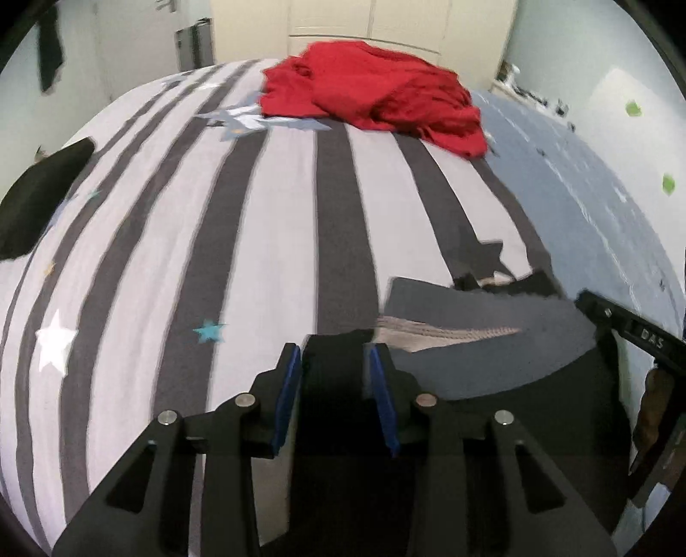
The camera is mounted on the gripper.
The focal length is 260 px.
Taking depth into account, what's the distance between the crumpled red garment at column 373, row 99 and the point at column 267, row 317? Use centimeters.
26.9
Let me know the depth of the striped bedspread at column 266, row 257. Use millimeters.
175
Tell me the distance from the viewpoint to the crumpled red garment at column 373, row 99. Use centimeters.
25.3
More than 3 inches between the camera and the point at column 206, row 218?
yes
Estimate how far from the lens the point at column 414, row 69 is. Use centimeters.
25.3
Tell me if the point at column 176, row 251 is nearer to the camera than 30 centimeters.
yes
